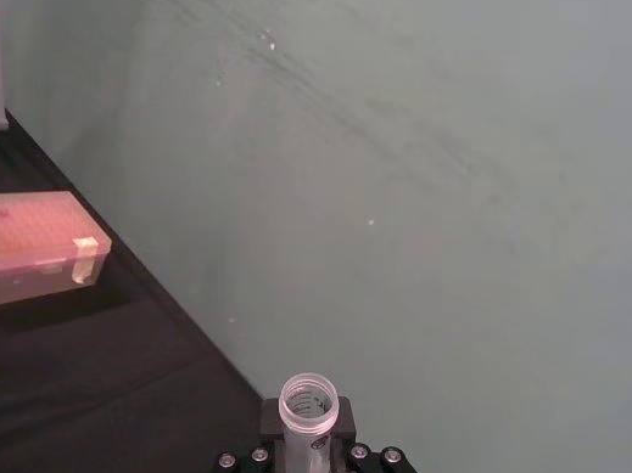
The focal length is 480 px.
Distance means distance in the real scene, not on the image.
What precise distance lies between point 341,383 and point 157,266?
0.488m

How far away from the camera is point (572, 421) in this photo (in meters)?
0.628

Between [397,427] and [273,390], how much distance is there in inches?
9.98

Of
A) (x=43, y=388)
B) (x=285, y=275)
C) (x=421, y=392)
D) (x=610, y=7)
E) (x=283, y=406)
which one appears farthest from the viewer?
(x=285, y=275)

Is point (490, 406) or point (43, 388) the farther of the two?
point (490, 406)

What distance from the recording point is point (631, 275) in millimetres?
571

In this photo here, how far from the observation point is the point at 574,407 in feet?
2.049

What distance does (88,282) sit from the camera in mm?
437

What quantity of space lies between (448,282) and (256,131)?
411mm

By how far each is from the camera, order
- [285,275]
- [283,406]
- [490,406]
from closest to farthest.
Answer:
[283,406], [490,406], [285,275]

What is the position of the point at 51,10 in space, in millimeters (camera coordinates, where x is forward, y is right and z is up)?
(1121, -640, 549)

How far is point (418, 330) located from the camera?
28.84 inches

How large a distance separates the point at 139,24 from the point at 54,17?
1.082ft

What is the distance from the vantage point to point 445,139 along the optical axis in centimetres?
67.2

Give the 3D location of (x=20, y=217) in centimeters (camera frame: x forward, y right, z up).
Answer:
(39.3, -25.4, 1.7)

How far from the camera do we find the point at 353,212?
2.505 ft

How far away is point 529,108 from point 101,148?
35.63 inches

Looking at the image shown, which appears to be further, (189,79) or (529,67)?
(189,79)

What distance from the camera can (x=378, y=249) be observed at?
2.463 feet

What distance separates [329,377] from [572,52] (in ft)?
1.956

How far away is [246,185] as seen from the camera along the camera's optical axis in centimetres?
86.9

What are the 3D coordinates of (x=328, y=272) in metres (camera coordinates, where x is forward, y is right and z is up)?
(0.805, 0.019, -0.061)

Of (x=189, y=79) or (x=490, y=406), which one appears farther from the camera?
(x=189, y=79)
